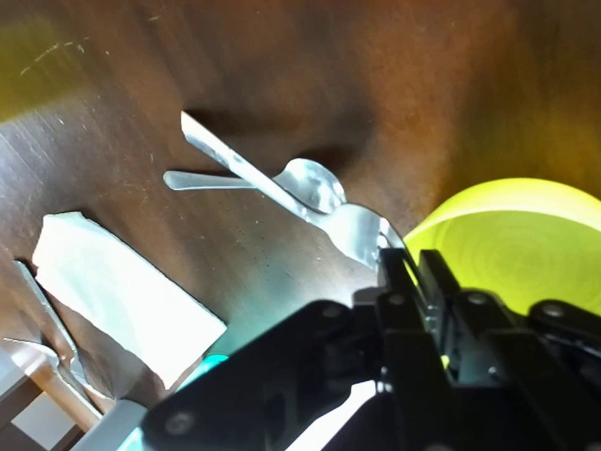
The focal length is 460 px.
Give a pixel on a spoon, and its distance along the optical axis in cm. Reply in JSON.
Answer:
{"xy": [310, 183], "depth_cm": 24.3}

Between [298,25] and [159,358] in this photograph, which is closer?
[298,25]

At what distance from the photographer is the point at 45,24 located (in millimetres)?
274

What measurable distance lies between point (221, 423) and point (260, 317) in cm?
27.0

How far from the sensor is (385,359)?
94mm

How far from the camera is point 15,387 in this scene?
73.8cm

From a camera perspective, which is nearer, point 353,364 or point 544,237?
point 353,364

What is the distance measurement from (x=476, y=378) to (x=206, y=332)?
0.31m

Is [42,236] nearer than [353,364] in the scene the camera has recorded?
No

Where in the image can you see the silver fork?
(265,184)

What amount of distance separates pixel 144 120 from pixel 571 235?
0.24 metres

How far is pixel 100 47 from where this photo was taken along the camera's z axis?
266mm

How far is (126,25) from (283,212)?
13.0cm

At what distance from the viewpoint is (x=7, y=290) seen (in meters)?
0.51

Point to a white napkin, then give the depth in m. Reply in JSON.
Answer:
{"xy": [118, 294], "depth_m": 0.408}

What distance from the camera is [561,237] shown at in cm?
21.0

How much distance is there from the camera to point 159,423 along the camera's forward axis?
0.276ft

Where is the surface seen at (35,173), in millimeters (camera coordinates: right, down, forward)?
(-201, -40, 362)

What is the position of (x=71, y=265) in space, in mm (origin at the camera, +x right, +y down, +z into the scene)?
(-195, 34, 405)

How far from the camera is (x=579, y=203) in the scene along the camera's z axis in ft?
0.57
